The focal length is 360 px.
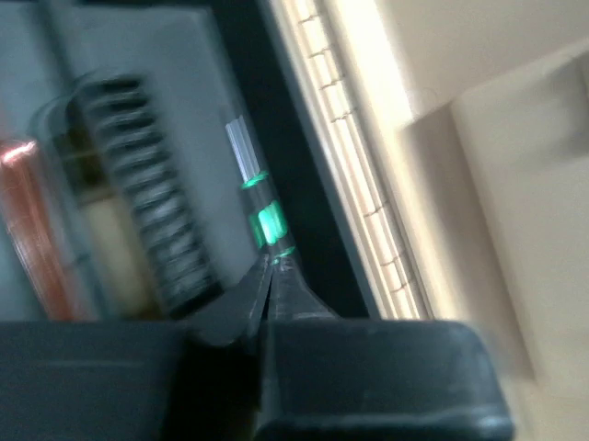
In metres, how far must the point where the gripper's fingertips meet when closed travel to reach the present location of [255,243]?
0.070

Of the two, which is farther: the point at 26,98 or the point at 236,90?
the point at 236,90

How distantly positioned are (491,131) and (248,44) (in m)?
0.136

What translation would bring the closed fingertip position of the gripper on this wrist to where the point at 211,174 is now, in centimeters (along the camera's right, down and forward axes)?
(-3.8, -4.5, 5.6)

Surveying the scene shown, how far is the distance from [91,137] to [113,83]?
0.93 inches

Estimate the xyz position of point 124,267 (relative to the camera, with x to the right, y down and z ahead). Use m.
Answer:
(-0.069, 0.019, 0.153)

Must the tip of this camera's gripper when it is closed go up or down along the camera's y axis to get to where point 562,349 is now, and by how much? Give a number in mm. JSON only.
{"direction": "down", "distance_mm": 49}

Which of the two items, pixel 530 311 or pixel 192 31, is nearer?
pixel 530 311

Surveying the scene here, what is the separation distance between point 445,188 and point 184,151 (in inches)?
6.00

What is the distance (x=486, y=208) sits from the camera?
0.191 m

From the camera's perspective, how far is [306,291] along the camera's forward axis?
0.103m

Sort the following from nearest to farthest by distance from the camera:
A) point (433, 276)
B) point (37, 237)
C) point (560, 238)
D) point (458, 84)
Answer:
point (37, 237), point (560, 238), point (458, 84), point (433, 276)

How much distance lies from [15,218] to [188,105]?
0.103 meters

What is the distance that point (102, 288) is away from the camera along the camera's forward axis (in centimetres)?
15.4

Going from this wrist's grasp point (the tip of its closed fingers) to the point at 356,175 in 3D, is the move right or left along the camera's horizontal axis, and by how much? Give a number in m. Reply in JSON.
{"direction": "right", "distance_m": 0.045}

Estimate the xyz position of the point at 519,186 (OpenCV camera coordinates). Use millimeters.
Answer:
(114, -19, 176)

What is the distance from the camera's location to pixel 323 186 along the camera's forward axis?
19.7cm

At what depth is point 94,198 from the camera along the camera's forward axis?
0.484 feet

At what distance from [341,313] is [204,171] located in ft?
0.463

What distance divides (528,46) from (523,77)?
1.8cm

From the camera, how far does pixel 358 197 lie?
0.682 feet

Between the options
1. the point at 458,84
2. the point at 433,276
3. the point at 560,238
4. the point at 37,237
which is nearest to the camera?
the point at 37,237

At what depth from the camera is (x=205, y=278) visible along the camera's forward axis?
0.144m

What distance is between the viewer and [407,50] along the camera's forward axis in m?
0.209

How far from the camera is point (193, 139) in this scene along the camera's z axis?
0.202 metres

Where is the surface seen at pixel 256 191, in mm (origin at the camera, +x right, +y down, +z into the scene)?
(-19, -20, 221)

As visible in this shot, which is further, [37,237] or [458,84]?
[458,84]
